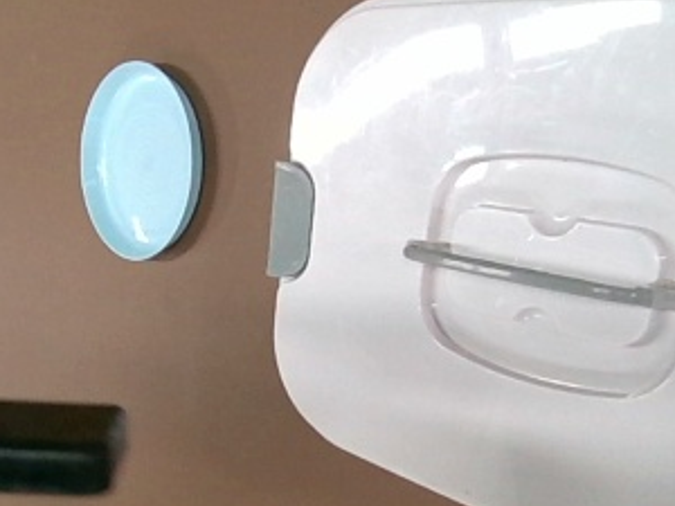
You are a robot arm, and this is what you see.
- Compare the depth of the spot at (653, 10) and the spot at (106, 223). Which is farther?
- The spot at (106, 223).
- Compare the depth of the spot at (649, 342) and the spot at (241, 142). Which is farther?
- The spot at (241, 142).
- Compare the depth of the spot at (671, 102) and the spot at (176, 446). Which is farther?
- The spot at (176, 446).
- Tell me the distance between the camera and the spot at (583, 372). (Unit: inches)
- 14.8 inches.
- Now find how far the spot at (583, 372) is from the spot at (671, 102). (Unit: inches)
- 4.5 inches.
